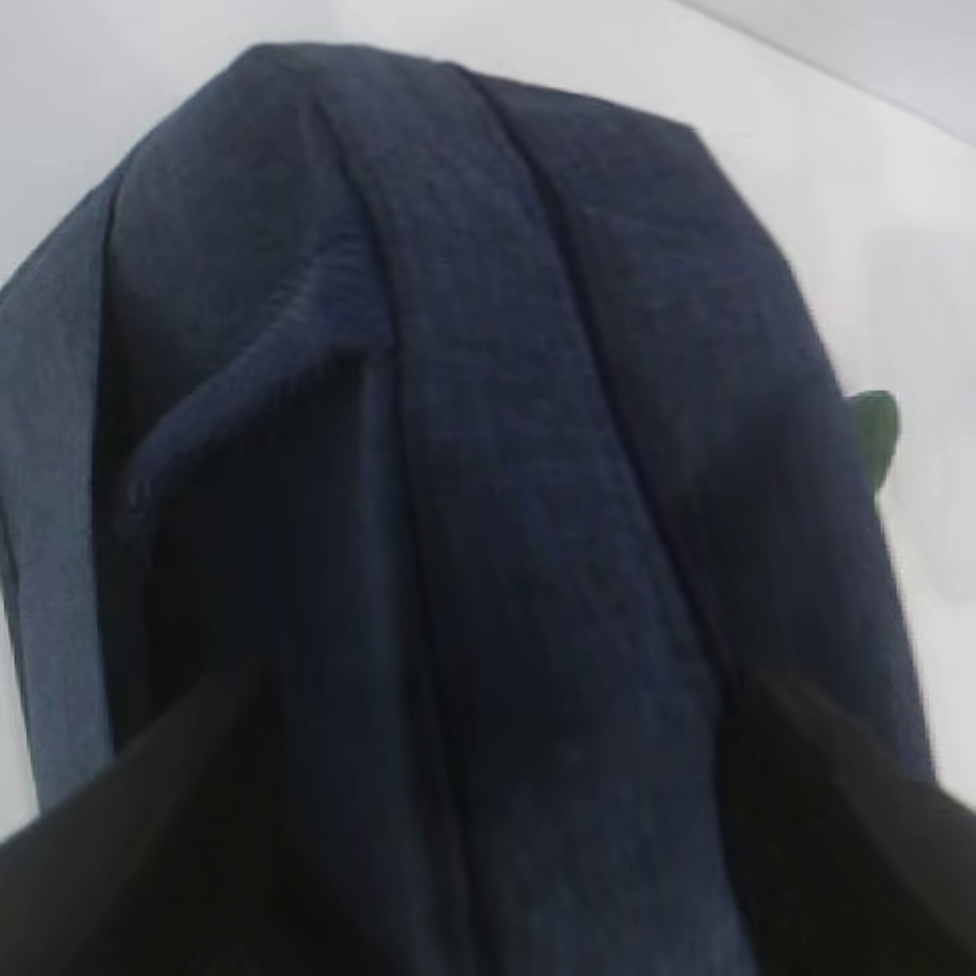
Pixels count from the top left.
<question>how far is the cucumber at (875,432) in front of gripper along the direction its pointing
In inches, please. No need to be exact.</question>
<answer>13 inches.</answer>
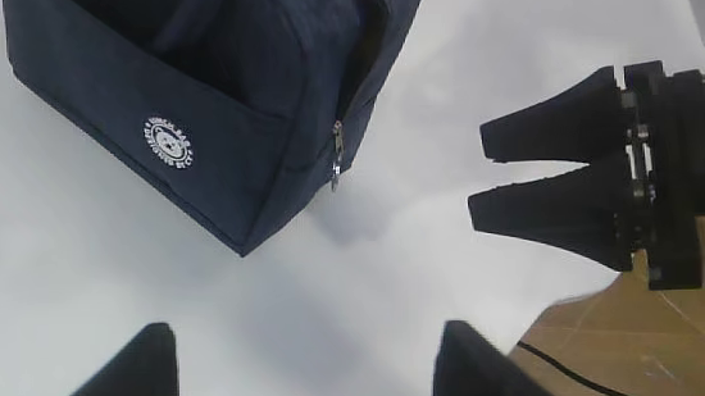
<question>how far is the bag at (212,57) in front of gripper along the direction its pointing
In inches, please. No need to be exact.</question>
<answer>8 inches.</answer>
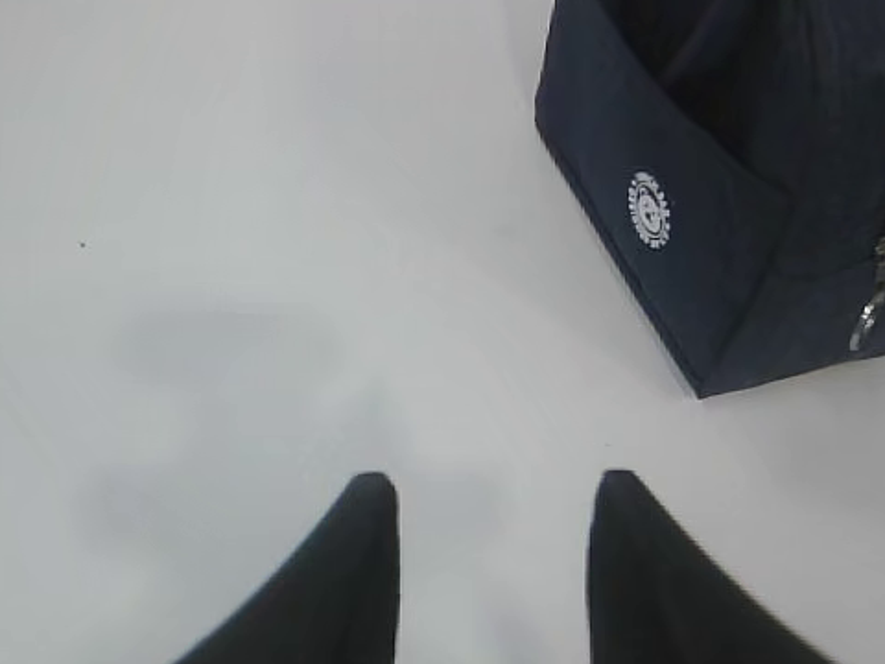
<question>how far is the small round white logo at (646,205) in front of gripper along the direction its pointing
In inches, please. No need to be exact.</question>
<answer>11 inches.</answer>
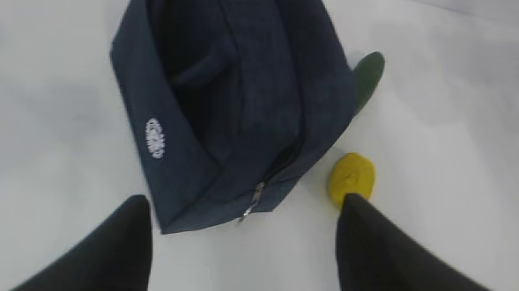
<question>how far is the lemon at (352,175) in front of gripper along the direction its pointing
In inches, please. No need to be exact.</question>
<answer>12 inches.</answer>
